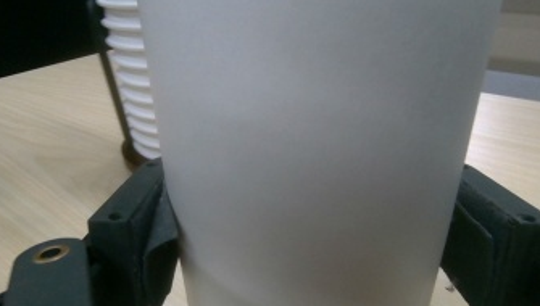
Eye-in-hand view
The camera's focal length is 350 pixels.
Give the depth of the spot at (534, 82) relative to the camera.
Approximately 134.5 cm.
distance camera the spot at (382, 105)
4.3 cm from the camera.
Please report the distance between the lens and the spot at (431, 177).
Its depth is about 5.1 cm.
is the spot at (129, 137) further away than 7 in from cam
Yep
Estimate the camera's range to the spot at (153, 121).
Looks like 24.5 cm.
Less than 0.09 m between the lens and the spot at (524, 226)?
Yep
